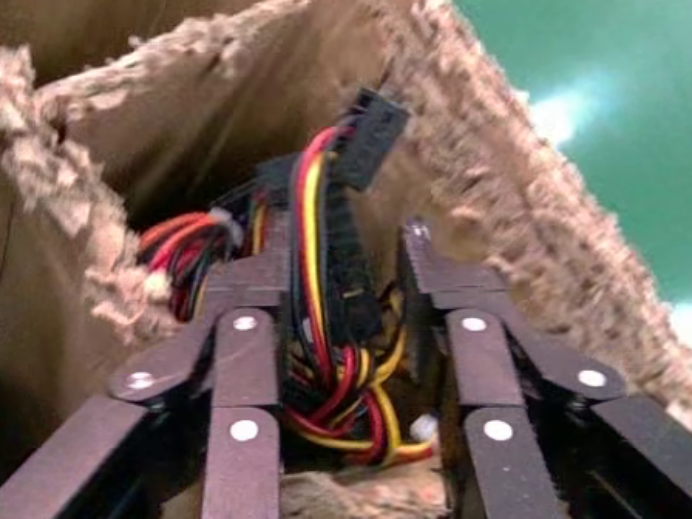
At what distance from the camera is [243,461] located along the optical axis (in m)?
0.080

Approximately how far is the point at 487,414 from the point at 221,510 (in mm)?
36

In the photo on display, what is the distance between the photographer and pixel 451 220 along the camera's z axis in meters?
0.197

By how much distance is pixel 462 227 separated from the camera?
0.196m

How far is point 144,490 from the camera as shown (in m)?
0.091

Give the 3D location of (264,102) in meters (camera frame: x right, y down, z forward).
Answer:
(-0.029, -0.055, 0.232)

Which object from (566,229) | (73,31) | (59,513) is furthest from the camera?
(73,31)

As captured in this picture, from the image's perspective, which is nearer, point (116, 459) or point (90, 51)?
point (116, 459)

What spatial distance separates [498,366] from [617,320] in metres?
0.087

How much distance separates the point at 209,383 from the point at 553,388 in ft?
0.161

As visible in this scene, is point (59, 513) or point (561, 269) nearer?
point (59, 513)

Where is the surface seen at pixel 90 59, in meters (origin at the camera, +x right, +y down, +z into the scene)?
(-0.101, -0.079, 0.257)

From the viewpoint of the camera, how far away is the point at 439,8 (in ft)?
0.589

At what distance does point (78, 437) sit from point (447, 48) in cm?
13.9

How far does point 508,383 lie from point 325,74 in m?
0.145

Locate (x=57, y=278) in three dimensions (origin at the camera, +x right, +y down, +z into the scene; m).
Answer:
(-0.066, 0.004, 0.150)

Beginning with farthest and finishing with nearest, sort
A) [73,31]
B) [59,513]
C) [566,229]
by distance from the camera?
[73,31] > [566,229] > [59,513]

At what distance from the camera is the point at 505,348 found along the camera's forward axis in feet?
0.339

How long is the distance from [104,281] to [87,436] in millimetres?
59

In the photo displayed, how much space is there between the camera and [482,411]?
9.0 cm

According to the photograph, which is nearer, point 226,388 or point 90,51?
point 226,388

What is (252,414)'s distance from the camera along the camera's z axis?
0.286 ft

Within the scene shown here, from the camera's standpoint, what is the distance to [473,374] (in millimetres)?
97
